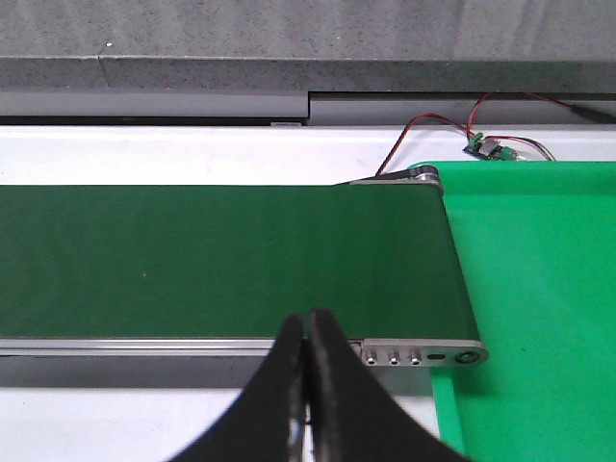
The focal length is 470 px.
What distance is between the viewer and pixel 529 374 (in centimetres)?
35.3

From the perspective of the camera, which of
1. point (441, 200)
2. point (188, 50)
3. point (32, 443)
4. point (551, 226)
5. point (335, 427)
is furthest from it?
point (188, 50)

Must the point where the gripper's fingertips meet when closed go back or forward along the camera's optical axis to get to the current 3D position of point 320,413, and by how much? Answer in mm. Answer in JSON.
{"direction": "back", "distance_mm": 31}

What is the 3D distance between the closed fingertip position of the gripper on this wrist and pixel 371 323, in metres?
0.20

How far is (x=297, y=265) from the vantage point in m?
0.35

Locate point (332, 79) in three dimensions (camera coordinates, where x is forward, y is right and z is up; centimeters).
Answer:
(52.3, 3.1, 15.4)

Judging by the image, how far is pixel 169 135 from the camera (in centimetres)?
57.3

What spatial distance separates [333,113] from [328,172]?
94mm

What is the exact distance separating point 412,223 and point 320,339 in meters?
0.29

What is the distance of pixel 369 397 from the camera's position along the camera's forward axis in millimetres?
75

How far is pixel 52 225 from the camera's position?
0.38 m

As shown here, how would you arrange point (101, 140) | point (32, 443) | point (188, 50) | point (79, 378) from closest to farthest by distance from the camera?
point (32, 443), point (79, 378), point (188, 50), point (101, 140)

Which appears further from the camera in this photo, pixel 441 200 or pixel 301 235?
pixel 441 200

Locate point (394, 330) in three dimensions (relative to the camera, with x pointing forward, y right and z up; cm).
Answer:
(30.9, 5.8, -7.2)

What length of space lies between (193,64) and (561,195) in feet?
1.34

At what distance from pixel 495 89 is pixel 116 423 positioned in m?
0.48

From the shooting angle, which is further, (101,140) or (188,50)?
(101,140)

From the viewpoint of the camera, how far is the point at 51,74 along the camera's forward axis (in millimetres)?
525

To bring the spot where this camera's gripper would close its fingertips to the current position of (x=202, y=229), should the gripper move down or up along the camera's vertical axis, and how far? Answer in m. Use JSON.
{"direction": "up", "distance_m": 0.024}

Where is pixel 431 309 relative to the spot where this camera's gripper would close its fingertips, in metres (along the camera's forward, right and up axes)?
(0.203, 0.082, -0.028)

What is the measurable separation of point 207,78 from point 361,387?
0.50 meters

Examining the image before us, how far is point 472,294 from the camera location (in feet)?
1.33

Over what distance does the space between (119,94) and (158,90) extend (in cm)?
5.0

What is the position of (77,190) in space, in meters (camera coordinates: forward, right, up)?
(0.406, -0.193, 0.025)

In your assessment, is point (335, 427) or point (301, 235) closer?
point (335, 427)

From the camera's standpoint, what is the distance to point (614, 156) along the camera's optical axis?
1.752 feet

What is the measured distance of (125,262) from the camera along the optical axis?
0.35 meters
